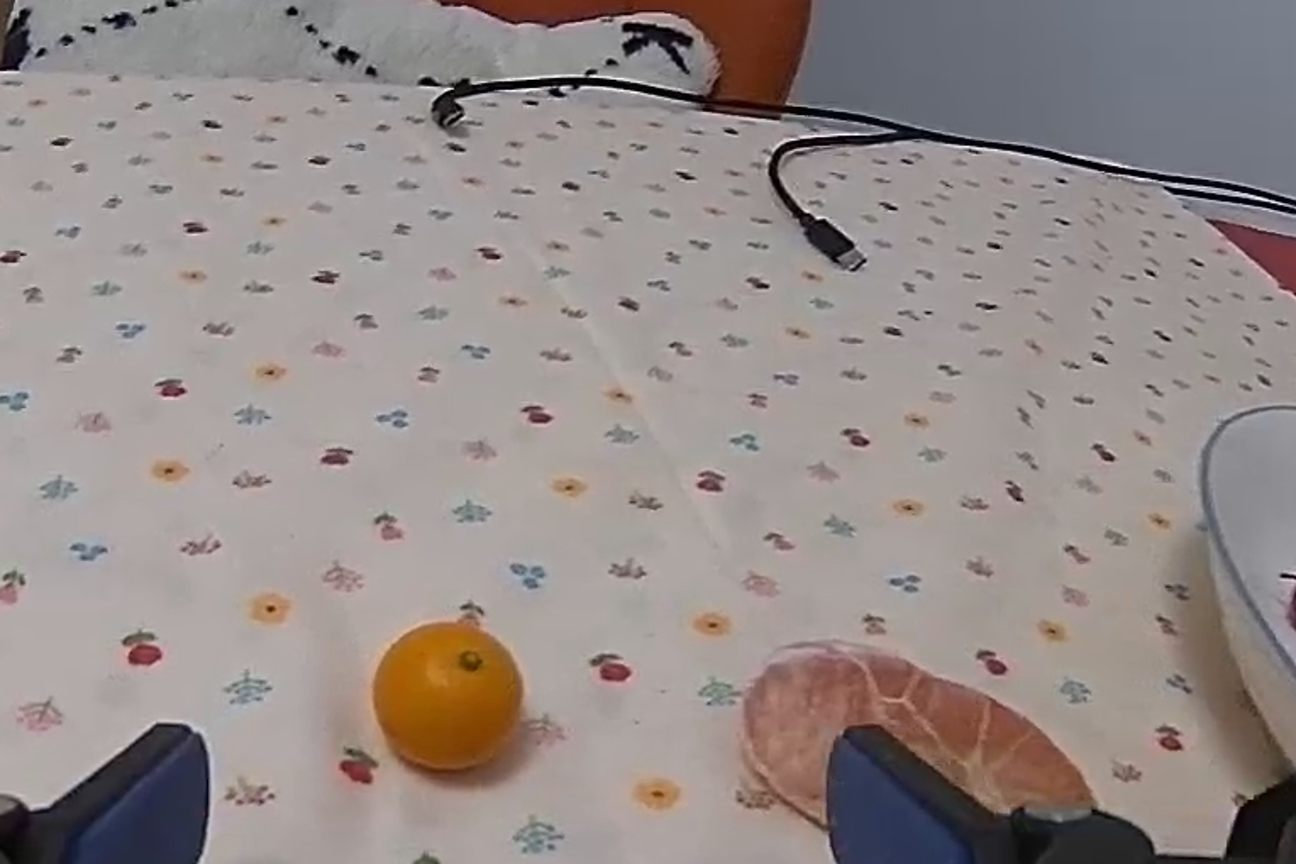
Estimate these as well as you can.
Question: If x were measured rightward from the left edge, which of the white plate at <1293, 481> and the image centre would have the higher x, the object or the centre?
A) the centre
B) the object
Answer: B

Question: Which direction, left or right, would you tug the orange fruit at <446, 680> to get it nearer the middle of the image?
A) right
B) left
Answer: A

